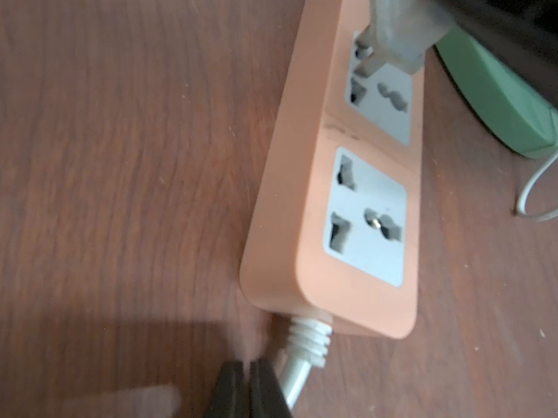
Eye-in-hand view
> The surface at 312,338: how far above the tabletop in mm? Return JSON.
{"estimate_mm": 18}
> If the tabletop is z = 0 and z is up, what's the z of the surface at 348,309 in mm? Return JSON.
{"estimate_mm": 31}
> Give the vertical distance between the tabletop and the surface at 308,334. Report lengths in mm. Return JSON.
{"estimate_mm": 18}
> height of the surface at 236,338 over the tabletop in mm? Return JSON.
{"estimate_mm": 0}
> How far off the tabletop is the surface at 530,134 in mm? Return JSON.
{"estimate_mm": 16}
